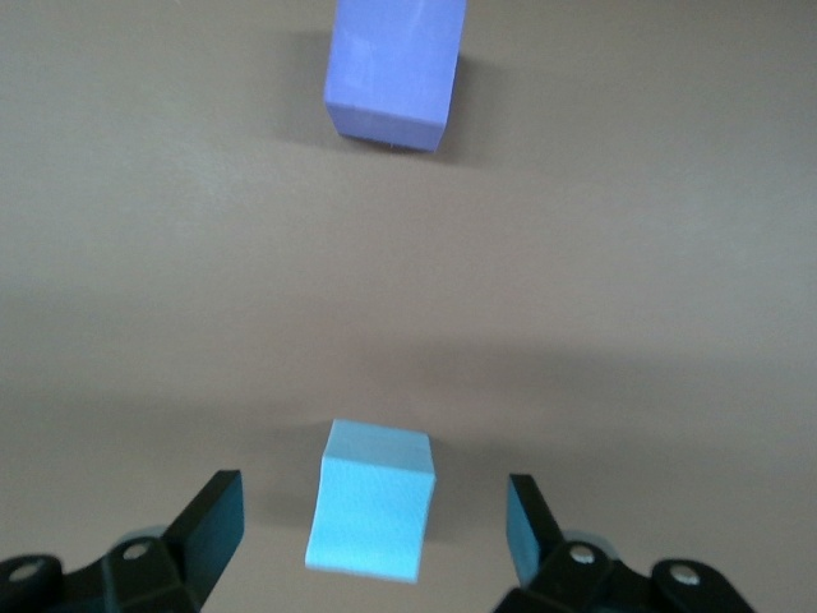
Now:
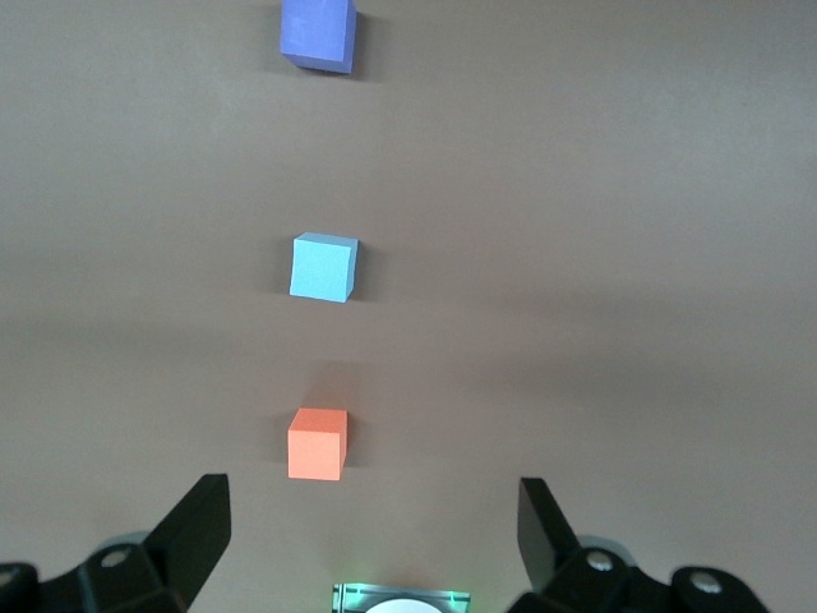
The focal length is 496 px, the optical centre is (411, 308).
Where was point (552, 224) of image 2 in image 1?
[756, 410]
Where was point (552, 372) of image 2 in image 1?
out of view
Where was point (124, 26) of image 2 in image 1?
[30, 49]
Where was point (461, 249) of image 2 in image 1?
[605, 451]
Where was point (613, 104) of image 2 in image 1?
out of view
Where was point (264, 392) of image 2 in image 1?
out of view
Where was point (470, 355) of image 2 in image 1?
out of view
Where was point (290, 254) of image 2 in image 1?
[302, 457]
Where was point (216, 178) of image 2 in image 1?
[176, 318]
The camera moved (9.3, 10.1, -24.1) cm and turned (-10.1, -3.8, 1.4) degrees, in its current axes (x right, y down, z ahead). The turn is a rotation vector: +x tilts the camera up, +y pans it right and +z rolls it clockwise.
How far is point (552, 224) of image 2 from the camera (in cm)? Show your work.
In image 1: (756, 410)
Lens distortion: small
Without the rotation = (756, 410) rotated by (10.1, 3.8, -1.4) degrees = (801, 315)
Parallax in x = 801 - 552 = 249 px
Pixels from centre = 801 - 411 = 390 px
Depth = (focal length * move right - pixels from centre * move ahead) / parallax = (496 * 9.3 - 390 * (-24.1)) / 249 = (4612.8 - (-9399)) / 249 = 14011.8 / 249 = 56.3 cm
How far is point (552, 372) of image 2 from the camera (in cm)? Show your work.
In image 1: out of view, so can't triangulate
Depth by eye ~ 60.5 cm
